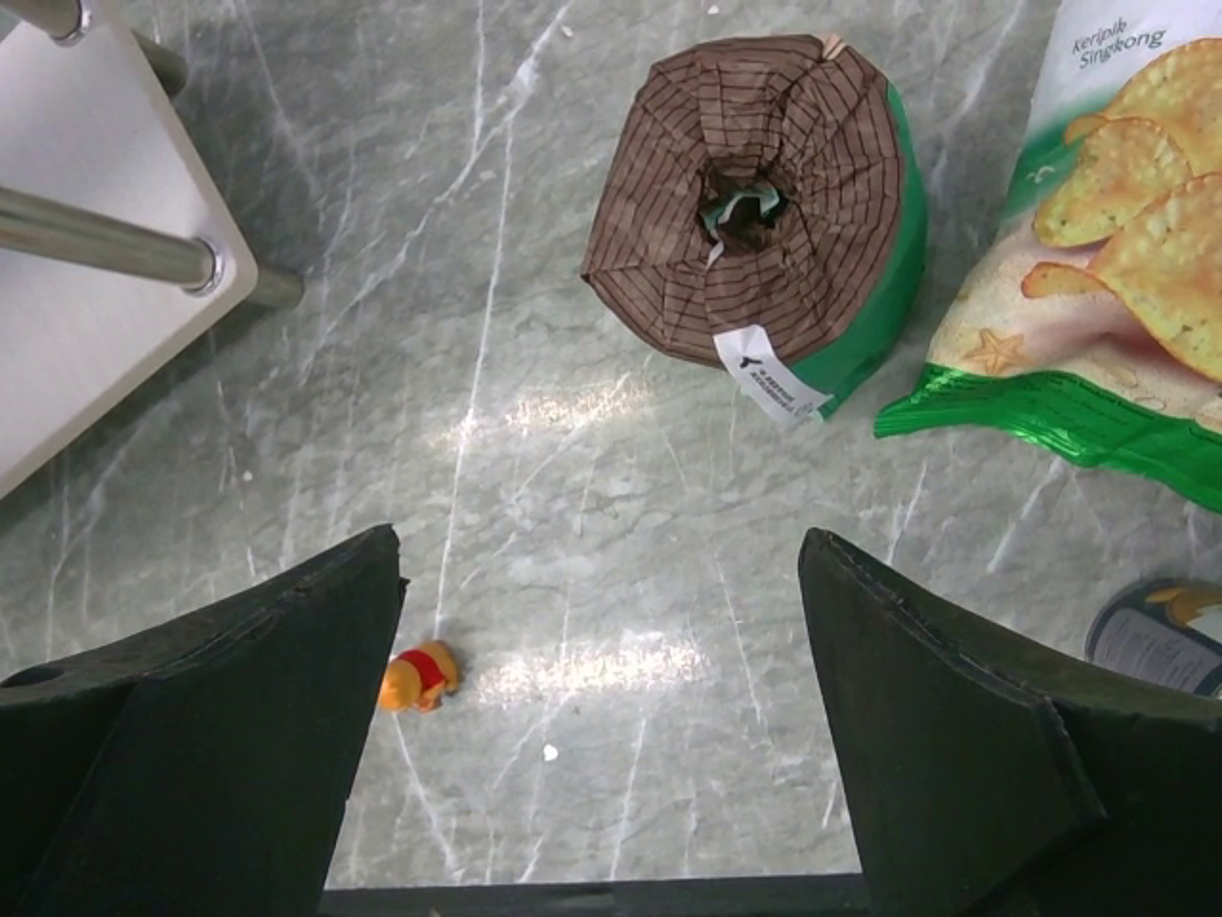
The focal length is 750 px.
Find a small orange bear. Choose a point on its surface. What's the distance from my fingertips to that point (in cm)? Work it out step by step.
Where the fingertips would meet: at (598, 547), depth ≈ 14.9 cm
Small orange bear: at (422, 673), depth ≈ 39.5 cm
Ahead = object depth - fingertip depth = 39.5 - 14.9 = 24.6 cm
Right of the fingertips ≈ -10.2 cm
Down from the fingertips ≈ 9.7 cm
Distance = √(ahead² + right² + down²) = √(24.6² + (-10.2)² + 9.7²) = 28.3 cm
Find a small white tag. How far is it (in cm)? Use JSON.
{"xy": [787, 400], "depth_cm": 28.0}
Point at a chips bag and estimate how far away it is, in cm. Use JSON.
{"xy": [1079, 339], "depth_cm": 26.0}
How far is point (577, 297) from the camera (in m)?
0.39
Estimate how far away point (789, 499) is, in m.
0.37
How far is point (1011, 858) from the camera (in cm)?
6.9
